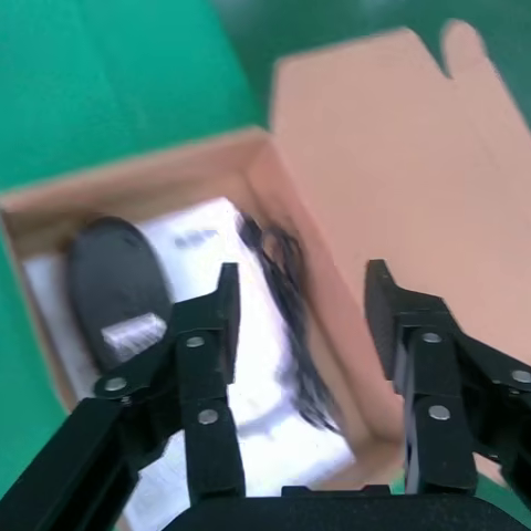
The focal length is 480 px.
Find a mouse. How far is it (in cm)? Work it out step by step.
Pixel: (118, 288)
Edges: (72, 310), (161, 268)
Apparent size = √((161 - 72)² + (310 - 268)²) = 98 px
Actual size ≈ 5.7 cm
Distance from the camera = focal length × actual size / apparent size = 480 × 5.7 / 98 = 27.9 cm
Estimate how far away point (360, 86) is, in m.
0.353
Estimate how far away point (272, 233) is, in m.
0.350
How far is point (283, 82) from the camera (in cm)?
33.2
